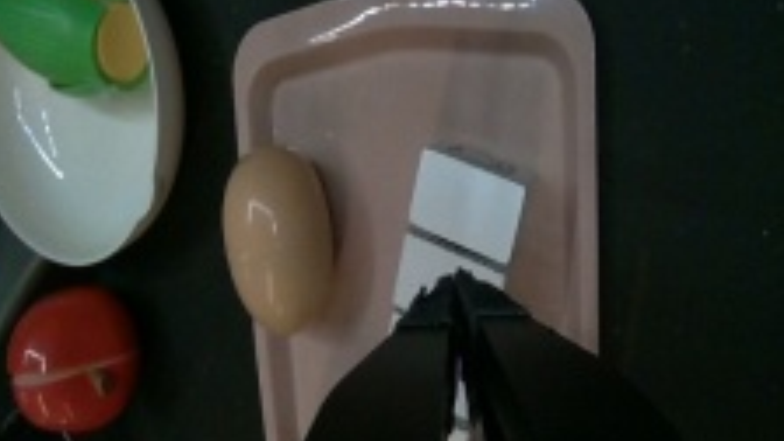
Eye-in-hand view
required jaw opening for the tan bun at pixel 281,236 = 4 centimetres
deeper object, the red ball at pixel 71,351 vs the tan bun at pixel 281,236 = the red ball
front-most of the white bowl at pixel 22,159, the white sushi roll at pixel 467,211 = the white sushi roll
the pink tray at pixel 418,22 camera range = 22 centimetres
